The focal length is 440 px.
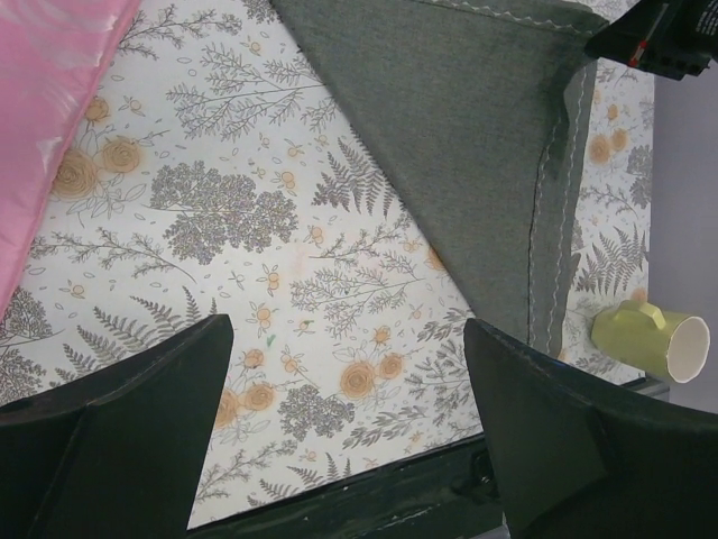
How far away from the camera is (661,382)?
702 mm

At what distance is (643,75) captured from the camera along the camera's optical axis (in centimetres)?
60.2

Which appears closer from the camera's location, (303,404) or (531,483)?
(531,483)

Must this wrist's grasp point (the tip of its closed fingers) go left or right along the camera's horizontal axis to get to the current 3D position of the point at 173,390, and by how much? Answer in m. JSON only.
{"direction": "left", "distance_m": 0.040}

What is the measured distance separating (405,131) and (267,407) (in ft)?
1.033

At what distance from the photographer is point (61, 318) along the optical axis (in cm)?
35.5

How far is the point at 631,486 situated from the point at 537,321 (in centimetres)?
55.0

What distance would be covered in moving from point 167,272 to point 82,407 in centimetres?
33.3

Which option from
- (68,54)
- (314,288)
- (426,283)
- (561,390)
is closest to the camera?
(561,390)

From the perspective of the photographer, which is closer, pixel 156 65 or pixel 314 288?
pixel 156 65

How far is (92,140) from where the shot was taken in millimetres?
350

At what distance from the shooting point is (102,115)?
351 millimetres

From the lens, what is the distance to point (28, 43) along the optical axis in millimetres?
317

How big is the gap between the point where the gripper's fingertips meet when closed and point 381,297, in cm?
32.6

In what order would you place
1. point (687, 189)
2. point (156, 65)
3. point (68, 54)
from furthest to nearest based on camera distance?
point (687, 189)
point (156, 65)
point (68, 54)

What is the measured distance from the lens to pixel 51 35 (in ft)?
1.053

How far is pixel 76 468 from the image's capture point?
0.220ft

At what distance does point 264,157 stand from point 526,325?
386mm

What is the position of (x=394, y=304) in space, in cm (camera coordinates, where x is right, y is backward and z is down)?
(4.8, -48.1, 3.4)

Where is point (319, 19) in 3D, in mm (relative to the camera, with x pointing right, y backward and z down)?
(-29, -412, -240)

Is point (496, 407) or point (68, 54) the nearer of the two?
point (496, 407)

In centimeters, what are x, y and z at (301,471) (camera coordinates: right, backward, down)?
(-5.1, -45.8, 20.6)

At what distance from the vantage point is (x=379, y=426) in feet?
1.611

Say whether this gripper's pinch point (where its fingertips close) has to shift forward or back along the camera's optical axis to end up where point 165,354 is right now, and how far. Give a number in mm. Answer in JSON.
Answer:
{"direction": "back", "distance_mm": 44}

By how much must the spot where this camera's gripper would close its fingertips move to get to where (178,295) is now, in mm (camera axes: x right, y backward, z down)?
(-151, -240, 2)

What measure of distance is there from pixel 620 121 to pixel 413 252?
1.214ft

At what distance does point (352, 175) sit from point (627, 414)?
396mm
